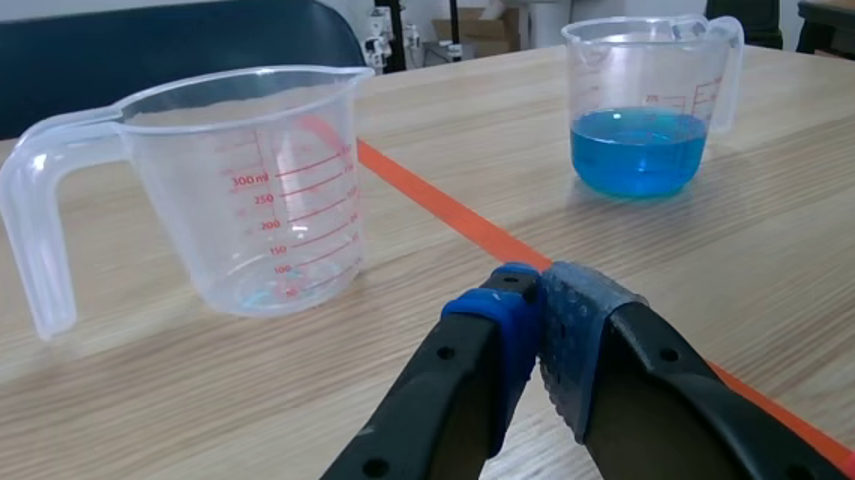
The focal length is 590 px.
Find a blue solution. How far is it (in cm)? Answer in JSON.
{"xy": [630, 152], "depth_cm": 32.5}
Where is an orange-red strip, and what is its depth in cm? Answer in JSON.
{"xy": [497, 242], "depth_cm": 30.3}
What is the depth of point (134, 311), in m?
0.258
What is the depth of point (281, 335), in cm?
24.0
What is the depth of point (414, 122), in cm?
49.3
